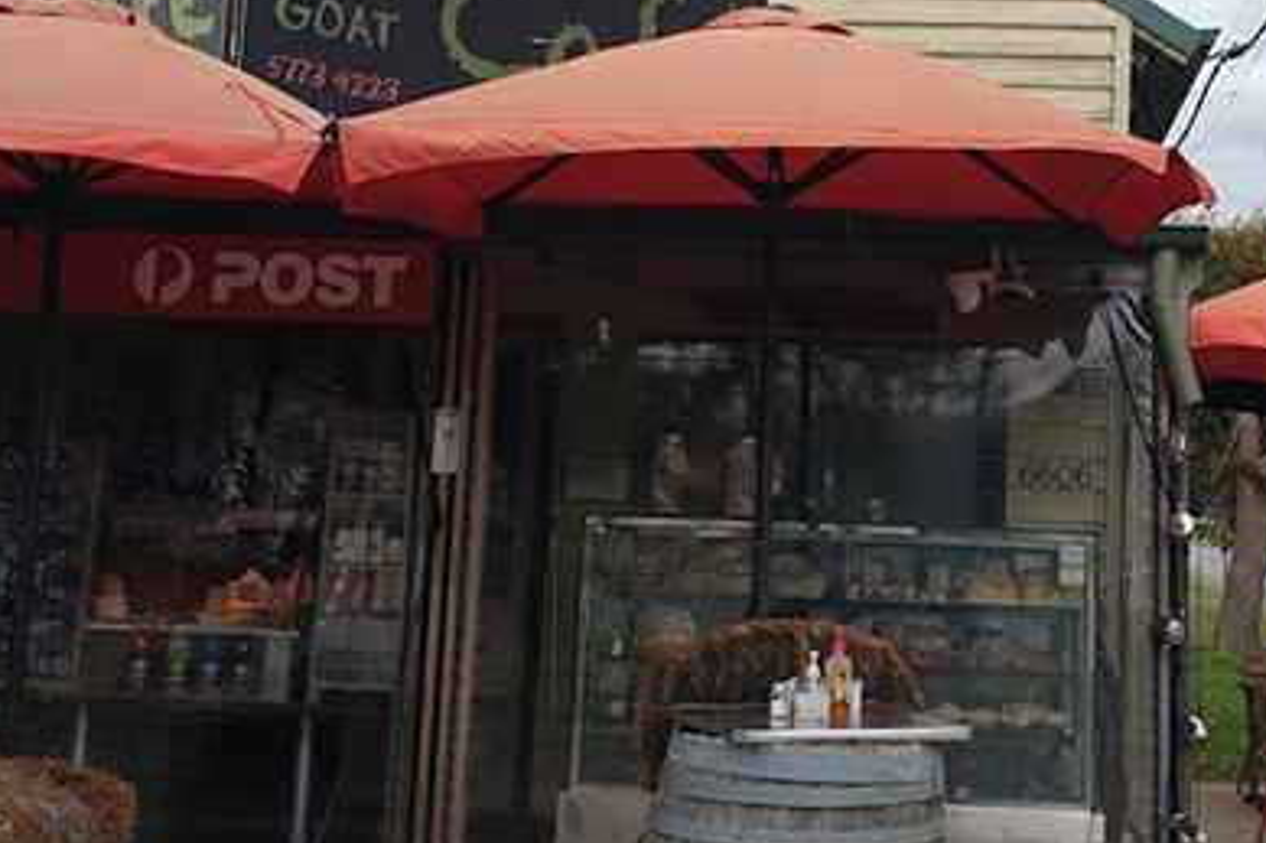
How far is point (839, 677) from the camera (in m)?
5.188
